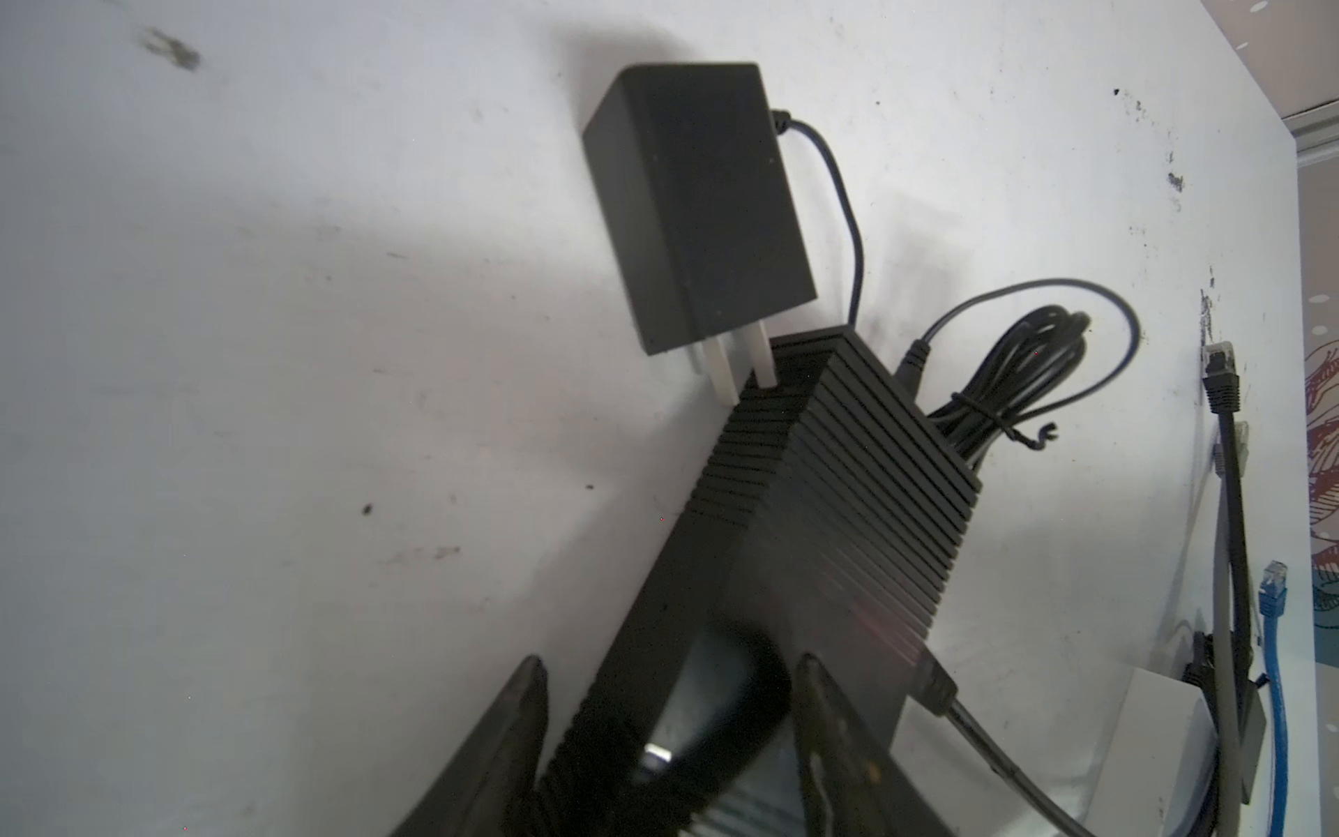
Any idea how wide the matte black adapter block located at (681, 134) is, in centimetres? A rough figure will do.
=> 4 centimetres
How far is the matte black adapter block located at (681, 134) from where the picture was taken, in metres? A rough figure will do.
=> 0.09 metres
